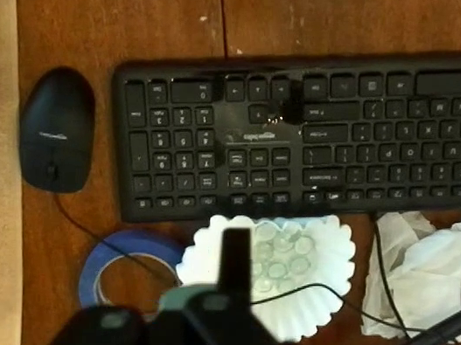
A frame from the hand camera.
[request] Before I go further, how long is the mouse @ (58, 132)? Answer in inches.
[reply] 4.2
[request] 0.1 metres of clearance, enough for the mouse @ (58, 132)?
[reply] Yes.
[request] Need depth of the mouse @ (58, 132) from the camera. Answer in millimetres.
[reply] 530
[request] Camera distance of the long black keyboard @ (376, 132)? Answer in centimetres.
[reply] 54.9
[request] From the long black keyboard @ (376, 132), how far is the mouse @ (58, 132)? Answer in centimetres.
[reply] 26.8
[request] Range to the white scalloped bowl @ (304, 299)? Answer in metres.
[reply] 0.573
